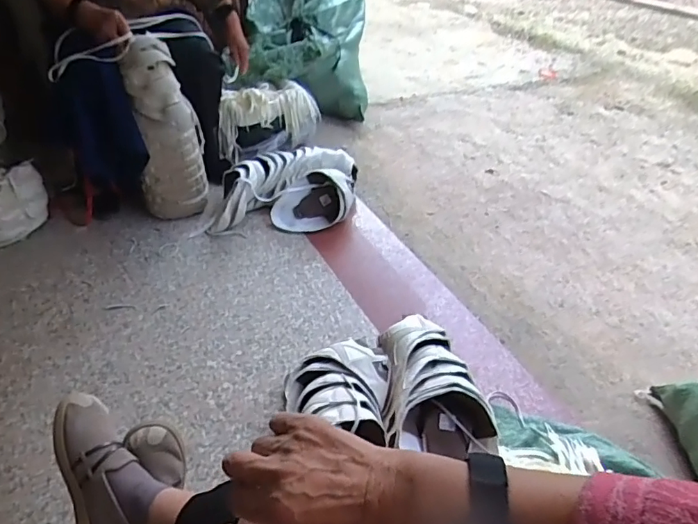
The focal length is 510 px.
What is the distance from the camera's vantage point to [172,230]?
140.8 cm

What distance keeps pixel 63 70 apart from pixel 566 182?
1.71 meters

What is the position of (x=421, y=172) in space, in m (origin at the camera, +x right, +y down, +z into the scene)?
(0.258, -0.325, 1.852)

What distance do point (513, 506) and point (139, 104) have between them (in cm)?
124.4

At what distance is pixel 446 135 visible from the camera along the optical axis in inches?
85.85

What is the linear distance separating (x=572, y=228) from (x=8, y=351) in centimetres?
160.7

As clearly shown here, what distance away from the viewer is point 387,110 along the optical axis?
230.1 centimetres

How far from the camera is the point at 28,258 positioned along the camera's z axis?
1.30 m

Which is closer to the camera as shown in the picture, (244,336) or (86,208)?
(244,336)

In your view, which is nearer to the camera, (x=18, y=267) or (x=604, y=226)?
(x=18, y=267)

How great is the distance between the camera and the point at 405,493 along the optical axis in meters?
0.32

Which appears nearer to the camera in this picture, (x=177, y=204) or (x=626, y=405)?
(x=626, y=405)

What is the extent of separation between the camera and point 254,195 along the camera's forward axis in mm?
1401

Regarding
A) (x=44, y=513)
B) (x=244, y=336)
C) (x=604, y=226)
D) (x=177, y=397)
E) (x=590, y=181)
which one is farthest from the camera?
(x=590, y=181)

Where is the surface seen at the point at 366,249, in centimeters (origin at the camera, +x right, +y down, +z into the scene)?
(4.6, -3.6, 142.3)

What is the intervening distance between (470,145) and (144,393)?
5.445 ft

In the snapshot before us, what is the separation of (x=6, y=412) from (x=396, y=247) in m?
0.97

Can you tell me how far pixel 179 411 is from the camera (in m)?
0.96

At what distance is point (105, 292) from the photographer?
120.6 centimetres

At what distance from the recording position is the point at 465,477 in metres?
0.32

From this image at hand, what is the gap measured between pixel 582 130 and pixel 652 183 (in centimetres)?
52.1

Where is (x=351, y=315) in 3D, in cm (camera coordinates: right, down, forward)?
(0.5, 12.3, 117.4)

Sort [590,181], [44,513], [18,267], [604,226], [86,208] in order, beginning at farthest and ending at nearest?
[590,181] → [604,226] → [86,208] → [18,267] → [44,513]
